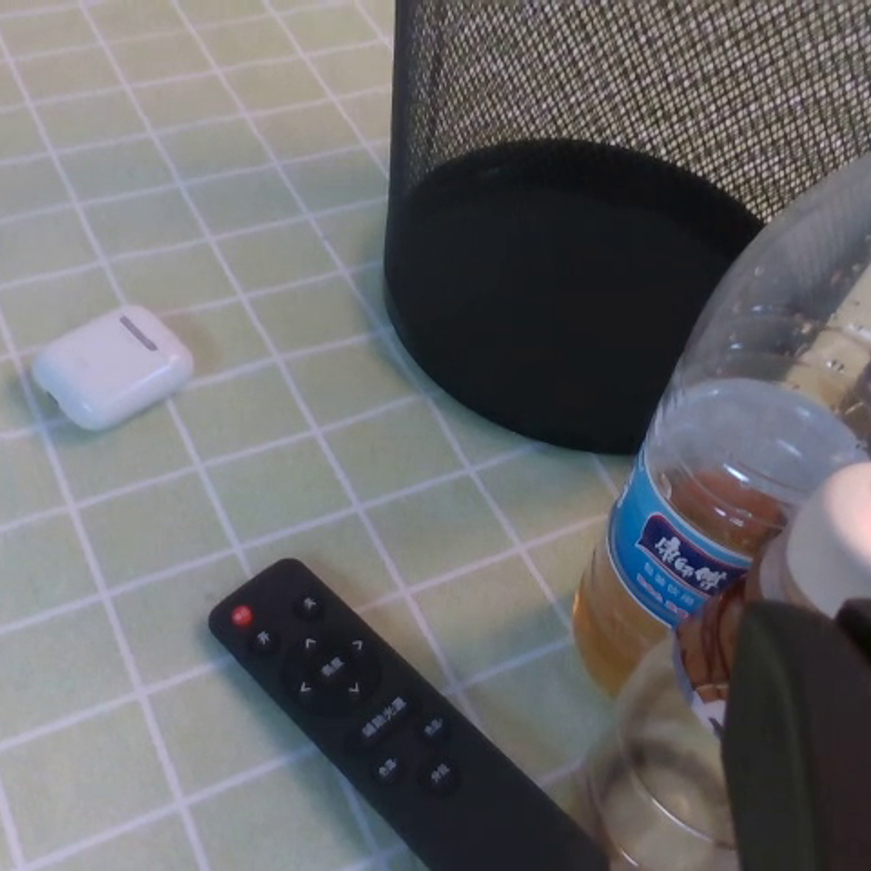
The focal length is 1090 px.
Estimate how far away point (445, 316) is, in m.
0.457
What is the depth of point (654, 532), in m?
0.299
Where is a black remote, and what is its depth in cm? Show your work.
Location: (465, 808)
Edges: (358, 790), (447, 701)
Span in the image = √((447 - 358)² + (790 - 701)²) = 126 px
Actual span ≈ 3.8 cm
Depth = focal length × actual span / span in the image = 1090 × 3.8 / 126 = 32.9 cm
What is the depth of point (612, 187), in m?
0.518
